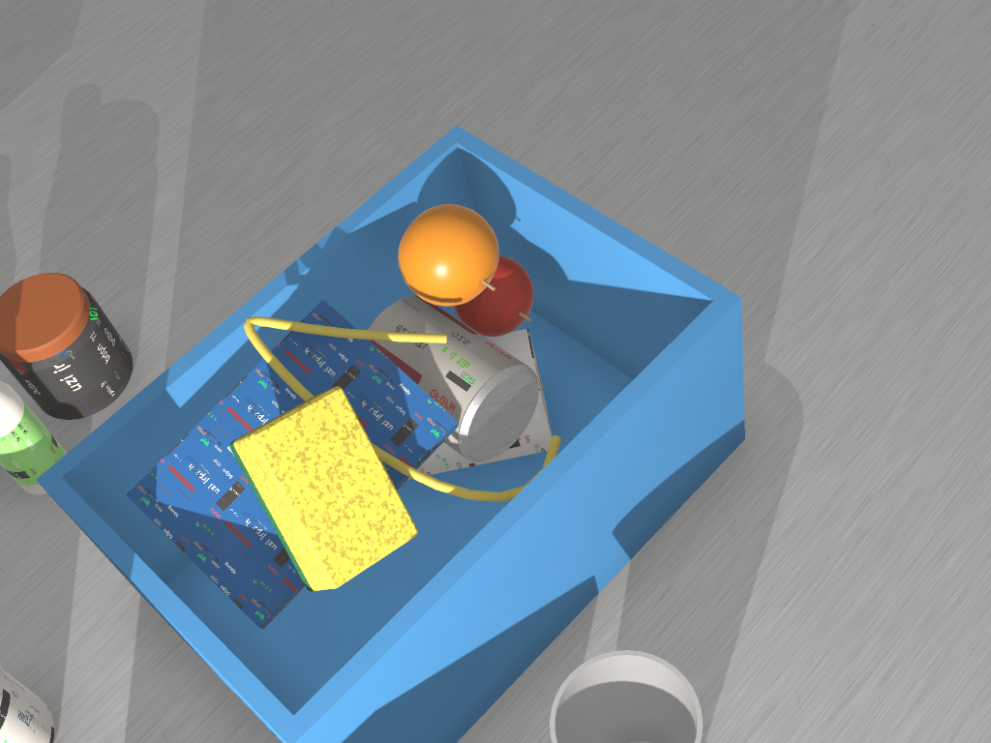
Q1. The surface at x=569, y=533 is how far from the camera? (Unit: cm) Reply in plain English.
A1. That's 81.5 cm.

Q2. How far does the camera sit from the jar at pixel x=62, y=346? (Unit: cm) Reply in plain English.
A2. Approximately 100.0 cm.

Q3. Checking: how far is the can at pixel x=463, y=376 from my camera right now? (Unit: cm) Reply in plain English.
A3. Looks like 84.6 cm.

Q4. I'd like the distance from the camera to the surface at x=953, y=221. (Unit: cm) Reply in plain English.
A4. I'd say 103.4 cm.

Q5. What's farther from the viewpoint: the surface at x=525, y=649 or the surface at x=47, y=389? Reply in plain English.
A5. The surface at x=47, y=389, it's more distant.

Q6. between the surface at x=375, y=555 and the surface at x=71, y=625 which is further from camera
Reply in plain English.
A6. Farther: the surface at x=71, y=625

Q7. The sponge at pixel x=324, y=490 is how far from the camera? (Unit: cm) Reply in plain English.
A7. 76.5 cm.

Q8. Compute the depth of the surface at x=619, y=740 in camera coordinates. (Unit: cm) Reply in plain English.
A8. The camera is 83.1 cm from the surface at x=619, y=740.

